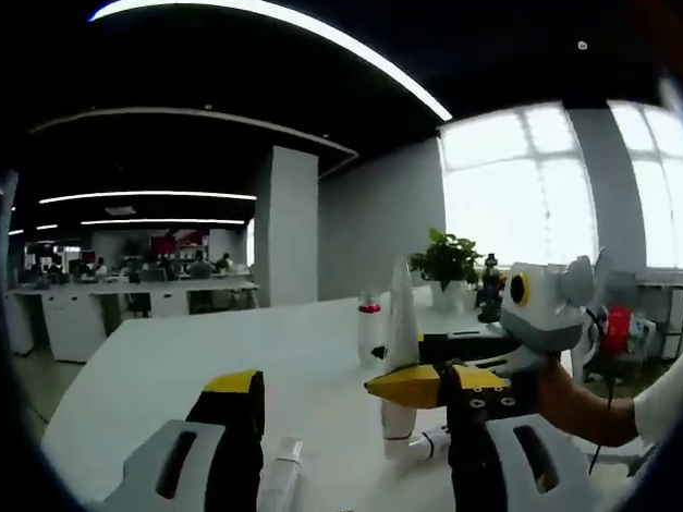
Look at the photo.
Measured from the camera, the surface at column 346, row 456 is 0.186 meters away.
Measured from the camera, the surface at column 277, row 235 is 2.798 meters away.
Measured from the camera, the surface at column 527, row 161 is 1.625 meters away.
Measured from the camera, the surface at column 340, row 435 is 0.228 meters away.
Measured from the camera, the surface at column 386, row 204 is 3.072 meters away.
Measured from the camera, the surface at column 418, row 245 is 2.644 meters away.
